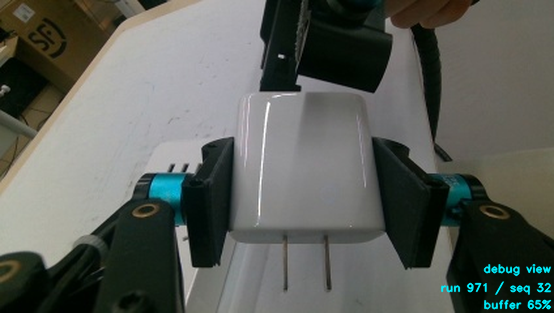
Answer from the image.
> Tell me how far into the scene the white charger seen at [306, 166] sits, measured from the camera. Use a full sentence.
The camera sees the white charger seen at [306, 166] at a depth of 84 mm.
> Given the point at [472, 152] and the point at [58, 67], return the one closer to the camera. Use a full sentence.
The nearer to the camera, of the point at [472, 152] and the point at [58, 67], is the point at [472, 152].
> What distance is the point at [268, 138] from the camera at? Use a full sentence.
Seen from the camera, the point at [268, 138] lies at a depth of 89 mm.
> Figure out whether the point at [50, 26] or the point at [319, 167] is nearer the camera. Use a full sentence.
Between the point at [319, 167] and the point at [50, 26], the one closer to the camera is the point at [319, 167].
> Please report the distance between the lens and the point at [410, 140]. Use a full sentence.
The range from the camera to the point at [410, 140] is 189 mm.
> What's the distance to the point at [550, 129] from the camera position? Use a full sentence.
Along the camera's viewing axis, the point at [550, 129] is 737 mm out.
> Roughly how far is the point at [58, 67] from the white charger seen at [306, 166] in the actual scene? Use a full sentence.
The distance from the point at [58, 67] to the white charger seen at [306, 166] is 2779 mm.
